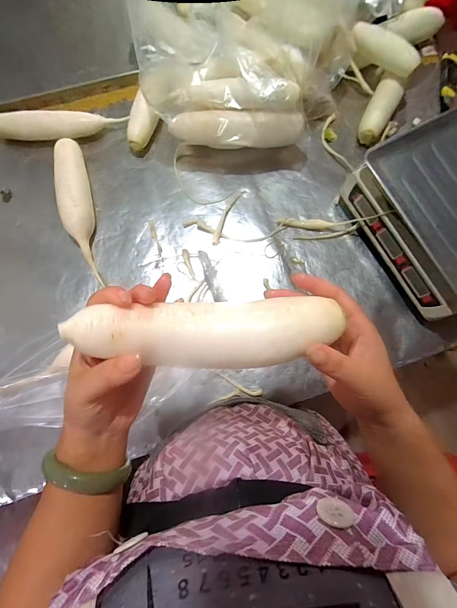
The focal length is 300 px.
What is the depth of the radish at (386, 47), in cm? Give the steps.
Edges: (353, 35), (420, 62)
Actual span ≈ 15.2 cm
Apparent span = √((420 - 353)² + (62 - 35)²) = 72 px
Distance from the camera = focal length × actual span / apparent span = 300 × 15.2 / 72 = 63.3 cm
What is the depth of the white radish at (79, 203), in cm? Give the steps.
Edges: (73, 140), (98, 282)
Actual span ≈ 29.3 cm
Apparent span = √((98 - 73)² + (282 - 140)²) = 144 px
Distance from the camera = focal length × actual span / apparent span = 300 × 29.3 / 144 = 61.0 cm
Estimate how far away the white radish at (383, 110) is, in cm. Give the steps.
Edges: (396, 78), (361, 145)
Actual span ≈ 16.9 cm
Apparent span = √((396 - 361)² + (145 - 78)²) = 76 px
Distance from the camera = focal length × actual span / apparent span = 300 × 16.9 / 76 = 66.7 cm
